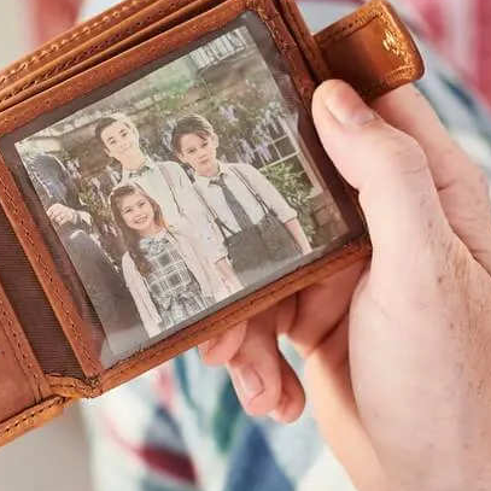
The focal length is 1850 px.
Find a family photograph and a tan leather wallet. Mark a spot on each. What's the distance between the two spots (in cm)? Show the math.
Family photograph: pixel (182, 190), depth ~ 57.1 cm
Tan leather wallet: pixel (11, 247), depth ~ 57.0 cm
Difference in the image plane ~ 5.6 cm
Depth difference = 57.1 - 57.0 = 0.1 cm
Distance = sqrt(difference in the image plane**2 + depth difference**2) = sqrt(5.6**2 + 0.1**2) = 5.6 cm
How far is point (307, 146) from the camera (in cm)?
57.8
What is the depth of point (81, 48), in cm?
57.0
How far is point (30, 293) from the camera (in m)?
0.572
